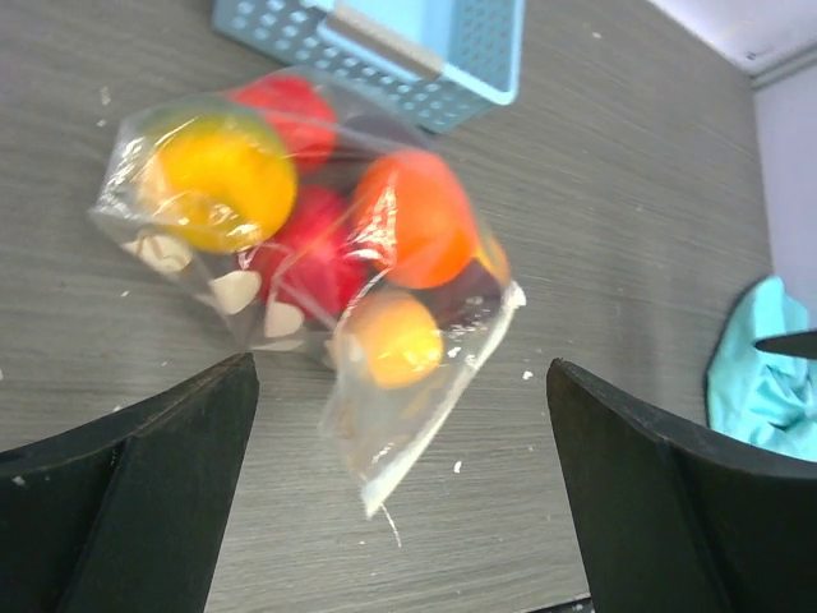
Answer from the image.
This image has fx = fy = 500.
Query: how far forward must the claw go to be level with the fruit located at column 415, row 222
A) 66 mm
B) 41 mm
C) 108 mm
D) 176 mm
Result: C
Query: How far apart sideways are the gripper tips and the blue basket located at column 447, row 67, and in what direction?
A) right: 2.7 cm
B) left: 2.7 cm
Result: A
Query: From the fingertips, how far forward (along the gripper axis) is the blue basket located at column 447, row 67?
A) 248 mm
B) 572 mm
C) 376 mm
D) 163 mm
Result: A
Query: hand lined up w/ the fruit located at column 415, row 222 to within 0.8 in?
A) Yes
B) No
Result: B
